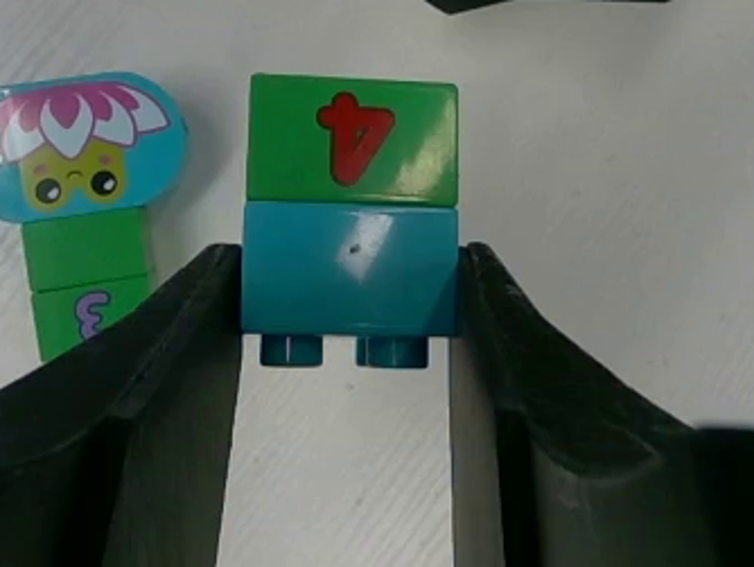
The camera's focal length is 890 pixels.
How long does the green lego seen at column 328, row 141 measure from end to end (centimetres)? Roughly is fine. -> 3cm
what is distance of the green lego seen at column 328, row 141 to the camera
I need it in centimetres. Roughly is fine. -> 13cm
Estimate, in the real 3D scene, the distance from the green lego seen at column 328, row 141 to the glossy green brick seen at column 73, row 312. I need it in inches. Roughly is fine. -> 5in
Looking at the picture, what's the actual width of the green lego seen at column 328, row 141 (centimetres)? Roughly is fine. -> 2cm
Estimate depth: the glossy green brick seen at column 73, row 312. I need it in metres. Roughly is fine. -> 0.24m
